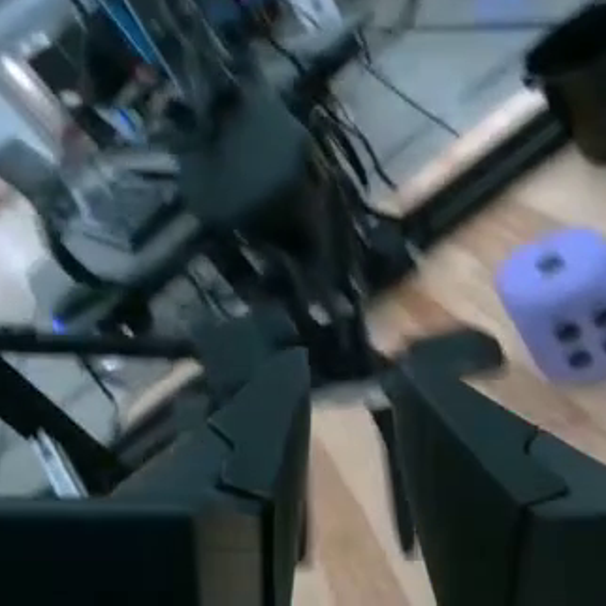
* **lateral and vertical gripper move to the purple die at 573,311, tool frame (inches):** right: 6.7, down: 4.3
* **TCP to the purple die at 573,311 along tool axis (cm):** 26.5
